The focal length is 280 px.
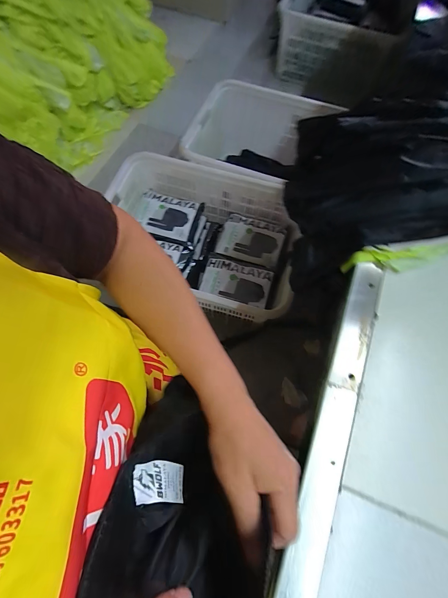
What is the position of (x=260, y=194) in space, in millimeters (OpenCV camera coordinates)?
(160, -462, 1220)

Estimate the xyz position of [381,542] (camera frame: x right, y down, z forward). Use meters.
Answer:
(0.210, 0.325, 0.369)

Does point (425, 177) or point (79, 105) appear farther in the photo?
point (79, 105)

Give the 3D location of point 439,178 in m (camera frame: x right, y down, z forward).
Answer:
(0.400, -0.224, 0.513)

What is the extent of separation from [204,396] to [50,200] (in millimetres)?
197

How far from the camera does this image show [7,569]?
0.415 ft

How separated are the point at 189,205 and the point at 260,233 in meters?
0.352

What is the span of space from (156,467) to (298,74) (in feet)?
9.372

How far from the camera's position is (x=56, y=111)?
1410 mm

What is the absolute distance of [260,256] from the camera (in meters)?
1.219

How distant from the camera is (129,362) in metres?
0.237

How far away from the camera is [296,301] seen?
50.19 inches

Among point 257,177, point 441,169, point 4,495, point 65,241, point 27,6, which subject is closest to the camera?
point 4,495

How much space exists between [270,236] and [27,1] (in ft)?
5.128

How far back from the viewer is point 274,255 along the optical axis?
1.201 metres

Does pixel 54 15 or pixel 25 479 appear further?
pixel 54 15

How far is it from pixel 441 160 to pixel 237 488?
646 mm

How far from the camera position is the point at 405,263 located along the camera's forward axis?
0.521 metres

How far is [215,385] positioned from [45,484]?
0.139 meters

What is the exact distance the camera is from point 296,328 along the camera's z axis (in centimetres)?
129.8

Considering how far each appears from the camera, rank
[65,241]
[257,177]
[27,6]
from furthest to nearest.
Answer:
[27,6]
[257,177]
[65,241]

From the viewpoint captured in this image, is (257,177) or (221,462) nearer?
(221,462)

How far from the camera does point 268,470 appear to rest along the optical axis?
212 millimetres
